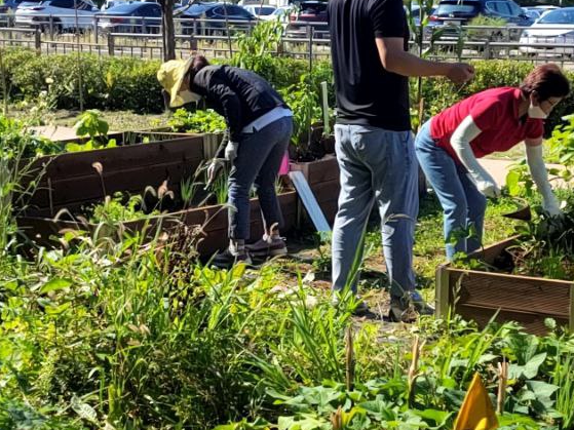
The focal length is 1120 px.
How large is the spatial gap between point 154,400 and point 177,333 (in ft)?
0.63

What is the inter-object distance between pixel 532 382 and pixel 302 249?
3698 mm

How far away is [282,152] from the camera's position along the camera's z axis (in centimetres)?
684

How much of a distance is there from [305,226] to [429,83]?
3.18m

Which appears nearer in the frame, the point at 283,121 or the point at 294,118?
the point at 283,121

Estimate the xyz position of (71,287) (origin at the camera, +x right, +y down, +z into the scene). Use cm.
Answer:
(-61, 21, 319)

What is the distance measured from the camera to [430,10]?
7646mm

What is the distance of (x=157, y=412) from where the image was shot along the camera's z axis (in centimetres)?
297

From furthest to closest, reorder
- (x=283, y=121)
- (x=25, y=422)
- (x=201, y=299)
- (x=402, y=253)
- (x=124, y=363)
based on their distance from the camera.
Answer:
(x=283, y=121) > (x=402, y=253) > (x=201, y=299) > (x=124, y=363) > (x=25, y=422)

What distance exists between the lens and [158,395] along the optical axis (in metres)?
3.04

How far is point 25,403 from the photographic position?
8.54ft

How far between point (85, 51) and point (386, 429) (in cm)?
2229

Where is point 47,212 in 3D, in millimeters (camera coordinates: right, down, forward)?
(-1403, -12, 6632)

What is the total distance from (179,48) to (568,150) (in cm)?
2237

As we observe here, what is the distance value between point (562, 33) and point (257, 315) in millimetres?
26627

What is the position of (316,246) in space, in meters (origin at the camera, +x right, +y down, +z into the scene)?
(0.20, 0.21, 7.36)

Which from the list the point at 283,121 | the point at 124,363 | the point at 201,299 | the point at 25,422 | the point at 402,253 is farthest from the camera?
the point at 283,121

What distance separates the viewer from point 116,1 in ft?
138

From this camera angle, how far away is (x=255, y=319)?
3618 millimetres

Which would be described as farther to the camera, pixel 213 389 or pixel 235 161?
pixel 235 161

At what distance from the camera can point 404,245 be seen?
5.20 meters

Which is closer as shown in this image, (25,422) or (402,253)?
(25,422)

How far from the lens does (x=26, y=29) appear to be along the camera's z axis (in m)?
31.2
